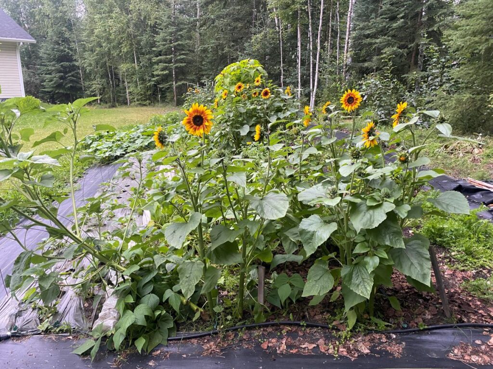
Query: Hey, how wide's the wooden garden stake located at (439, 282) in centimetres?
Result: 4
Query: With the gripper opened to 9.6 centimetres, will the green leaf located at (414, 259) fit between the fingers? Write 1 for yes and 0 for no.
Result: 0
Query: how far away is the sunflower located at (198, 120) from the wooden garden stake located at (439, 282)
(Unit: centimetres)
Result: 166
